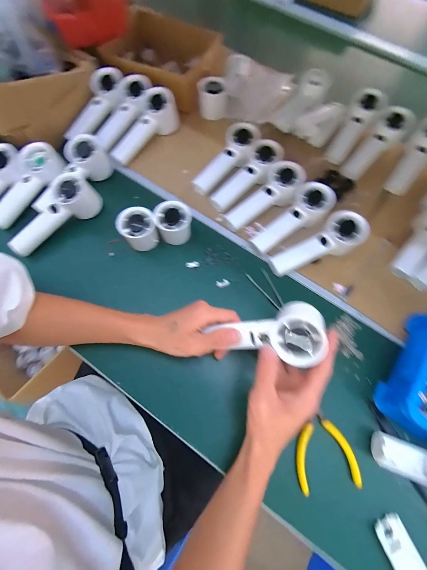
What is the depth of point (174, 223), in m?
0.38
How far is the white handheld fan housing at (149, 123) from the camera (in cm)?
47.1
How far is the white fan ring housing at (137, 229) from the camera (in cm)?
39.9
